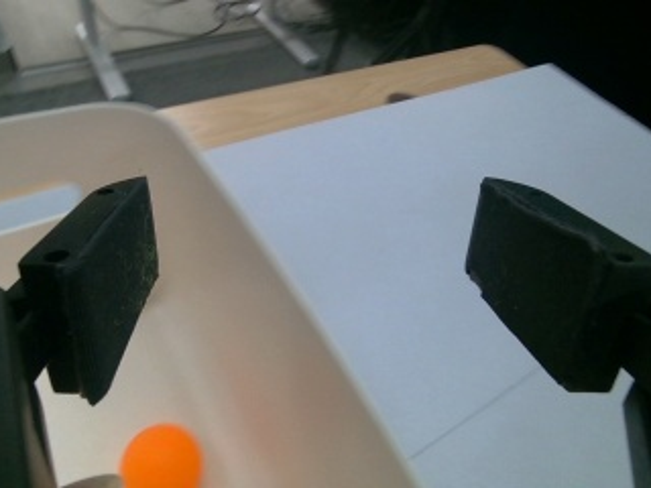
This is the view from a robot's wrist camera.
Taking depth into account, the spot at (182, 364) and the orange ball near (161, 460) are 6.6 cm apart.
Seen from the camera, the orange ball near (161, 460) lies at a depth of 20.7 cm.
The spot at (182, 364) sits 26.4 cm from the camera.
The nearer to the camera, of the spot at (517, 194) and the spot at (291, 98), is the spot at (517, 194).
The Euclidean distance from the spot at (470, 403) to the spot at (194, 336) measures 18.7 cm.
